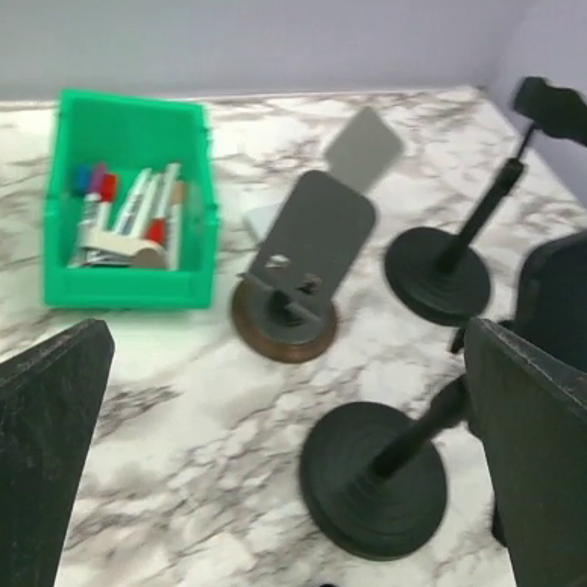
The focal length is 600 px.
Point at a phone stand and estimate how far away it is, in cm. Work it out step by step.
Pixel: (317, 211)
Edge pixels: (261, 354), (354, 192)
Span in pixels = √((354 − 261)² + (354 − 192)²) = 187 px
Actual span ≈ 14.8 cm
Depth = focal length × actual span ÷ span in pixels = 600 × 14.8 ÷ 187 = 47.5 cm
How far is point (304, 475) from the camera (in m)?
0.41
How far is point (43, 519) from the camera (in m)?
0.11
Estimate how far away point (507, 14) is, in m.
0.78
